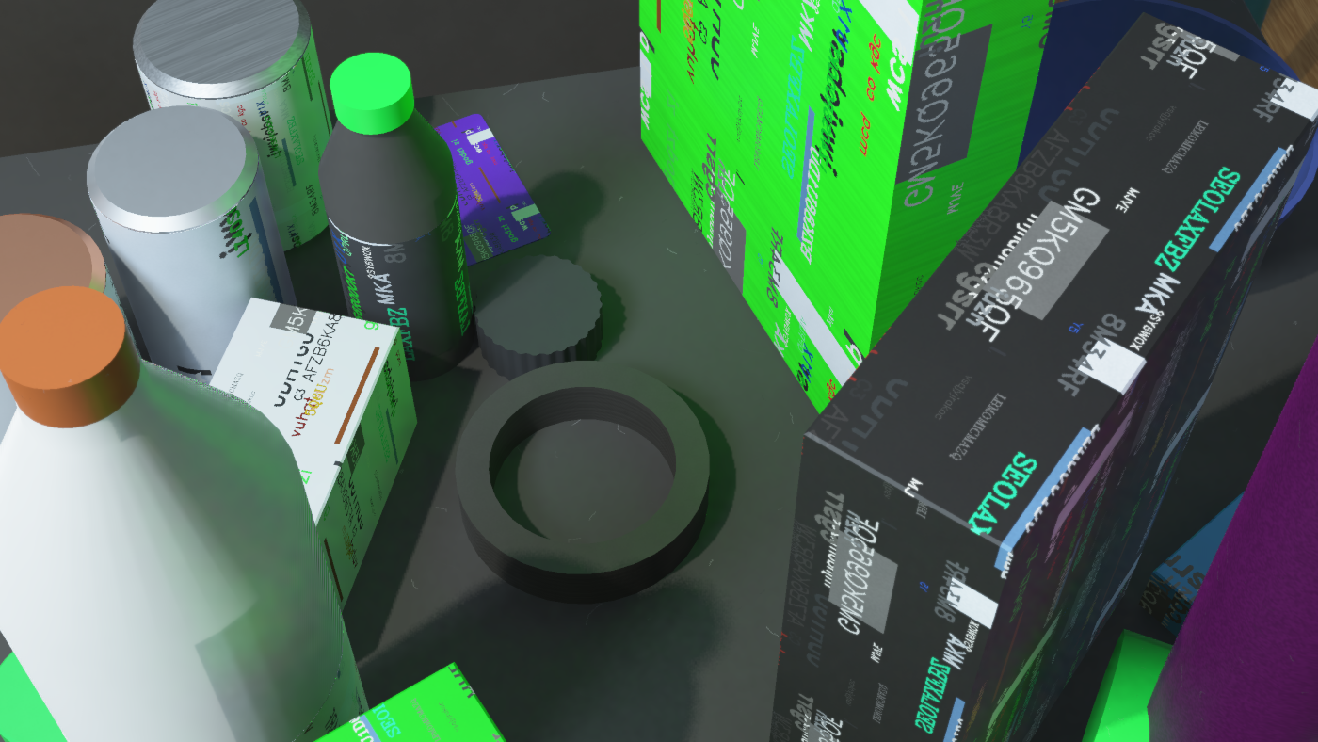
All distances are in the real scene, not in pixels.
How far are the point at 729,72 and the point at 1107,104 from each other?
0.26 meters

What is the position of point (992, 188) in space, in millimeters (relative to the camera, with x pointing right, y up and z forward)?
(120, 65, 667)

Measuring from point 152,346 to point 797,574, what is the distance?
1.232 ft

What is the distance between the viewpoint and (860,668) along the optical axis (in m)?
0.51

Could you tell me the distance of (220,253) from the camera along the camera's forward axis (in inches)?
28.34

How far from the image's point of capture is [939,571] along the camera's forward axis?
453 mm

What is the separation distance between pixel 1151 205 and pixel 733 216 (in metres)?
0.33

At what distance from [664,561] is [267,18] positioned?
0.28m

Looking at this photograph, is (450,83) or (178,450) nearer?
(178,450)

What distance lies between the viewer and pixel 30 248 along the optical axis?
27.80 inches

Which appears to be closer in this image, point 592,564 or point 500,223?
point 592,564

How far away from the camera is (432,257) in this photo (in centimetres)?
74.5

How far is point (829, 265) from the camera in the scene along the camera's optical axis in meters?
0.72

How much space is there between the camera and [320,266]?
843mm

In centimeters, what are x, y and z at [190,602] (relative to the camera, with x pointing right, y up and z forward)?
(-11.8, -5.8, 46.6)

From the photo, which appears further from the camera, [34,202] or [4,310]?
[34,202]

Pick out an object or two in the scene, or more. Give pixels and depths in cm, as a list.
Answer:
- can (249, 86): 76.0 cm
- bottle (396, 216): 71.7 cm

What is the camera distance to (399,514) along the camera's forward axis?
765mm
